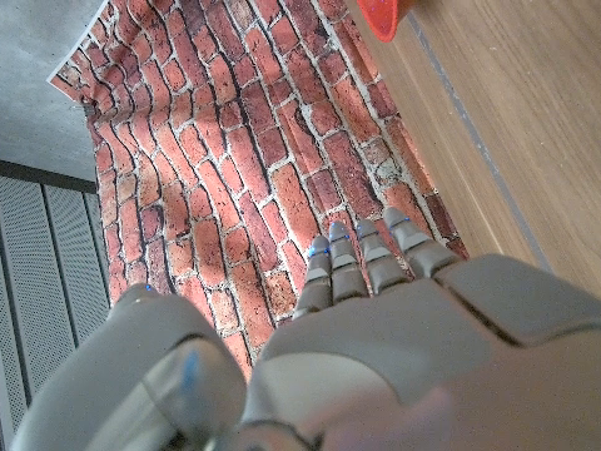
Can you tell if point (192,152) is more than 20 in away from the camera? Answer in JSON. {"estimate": true}
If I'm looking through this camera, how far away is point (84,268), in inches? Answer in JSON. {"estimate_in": 54.5}
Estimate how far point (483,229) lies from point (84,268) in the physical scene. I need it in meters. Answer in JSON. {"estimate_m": 1.667}
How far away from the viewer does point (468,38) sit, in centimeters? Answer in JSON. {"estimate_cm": 25.8}
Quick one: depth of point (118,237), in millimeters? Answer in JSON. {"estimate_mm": 768}
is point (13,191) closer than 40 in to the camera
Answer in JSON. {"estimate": false}
